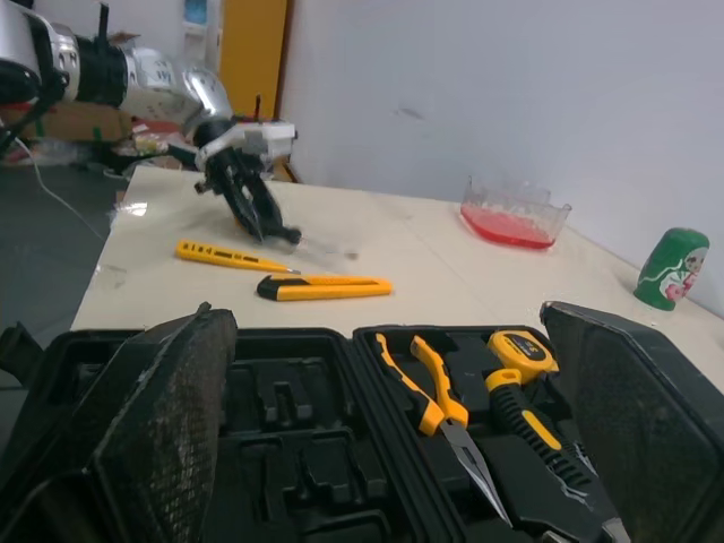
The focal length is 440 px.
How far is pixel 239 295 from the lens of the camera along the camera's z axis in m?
0.421

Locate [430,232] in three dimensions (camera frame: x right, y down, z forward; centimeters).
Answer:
(11.0, -5.9, 70.9)

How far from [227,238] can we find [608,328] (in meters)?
0.479

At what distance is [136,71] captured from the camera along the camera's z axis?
0.417 meters

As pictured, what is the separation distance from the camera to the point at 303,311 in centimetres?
42.5

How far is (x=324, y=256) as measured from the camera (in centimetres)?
53.5

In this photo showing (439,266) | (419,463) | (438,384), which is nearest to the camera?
(419,463)

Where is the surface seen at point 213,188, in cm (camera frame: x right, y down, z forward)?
(-16.3, -9.0, 49.8)

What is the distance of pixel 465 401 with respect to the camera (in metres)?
0.307

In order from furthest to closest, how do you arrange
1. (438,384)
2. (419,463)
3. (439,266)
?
(439,266) > (438,384) > (419,463)

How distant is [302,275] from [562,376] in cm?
40.4

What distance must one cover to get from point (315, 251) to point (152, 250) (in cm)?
17.7

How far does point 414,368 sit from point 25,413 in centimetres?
23.7

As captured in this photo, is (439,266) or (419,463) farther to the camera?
(439,266)

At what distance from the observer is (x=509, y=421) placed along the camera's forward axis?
0.302 m

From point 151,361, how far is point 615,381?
73mm

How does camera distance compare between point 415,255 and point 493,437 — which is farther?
point 415,255

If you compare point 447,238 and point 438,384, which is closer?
point 438,384

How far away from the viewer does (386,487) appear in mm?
235

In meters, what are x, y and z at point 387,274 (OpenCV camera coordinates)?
(0.032, 0.005, 0.533)

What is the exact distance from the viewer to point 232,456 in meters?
0.239

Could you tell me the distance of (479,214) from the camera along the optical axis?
78.8cm

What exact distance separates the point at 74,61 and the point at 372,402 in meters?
0.374
